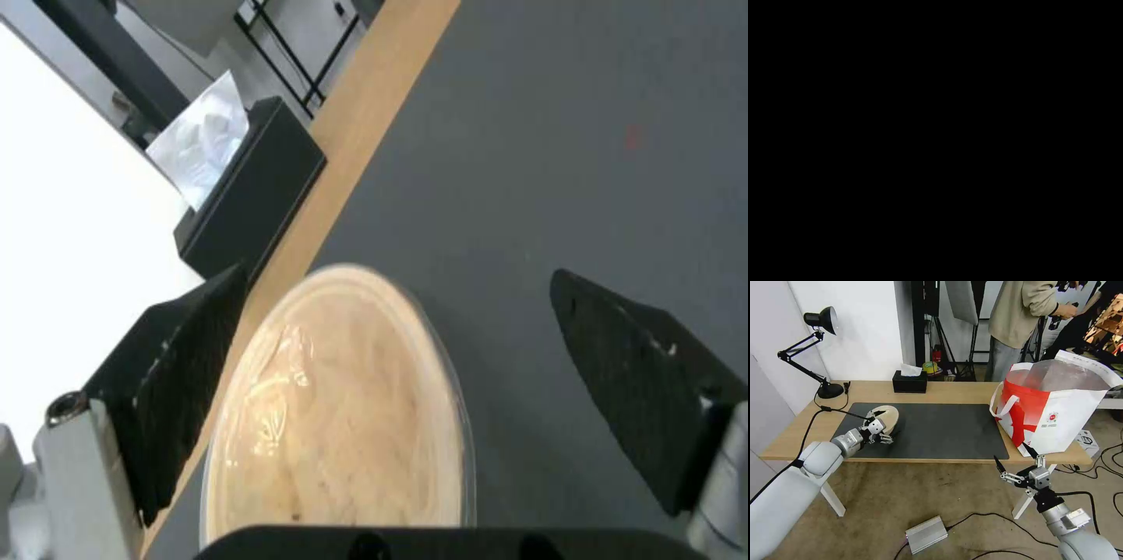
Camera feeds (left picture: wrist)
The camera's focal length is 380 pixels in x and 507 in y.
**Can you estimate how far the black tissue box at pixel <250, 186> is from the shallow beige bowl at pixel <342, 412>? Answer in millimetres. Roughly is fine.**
314 mm

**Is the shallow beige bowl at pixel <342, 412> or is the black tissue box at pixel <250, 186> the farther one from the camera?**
The black tissue box

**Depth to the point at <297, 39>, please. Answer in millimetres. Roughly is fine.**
2546 mm

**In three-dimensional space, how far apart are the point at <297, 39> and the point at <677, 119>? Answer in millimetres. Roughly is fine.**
2685 mm

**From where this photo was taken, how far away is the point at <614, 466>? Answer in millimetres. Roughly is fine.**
169 mm

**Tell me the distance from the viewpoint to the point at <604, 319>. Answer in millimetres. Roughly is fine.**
99 mm

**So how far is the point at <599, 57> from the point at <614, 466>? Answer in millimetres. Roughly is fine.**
234 mm

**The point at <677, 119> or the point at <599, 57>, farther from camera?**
The point at <599, 57>

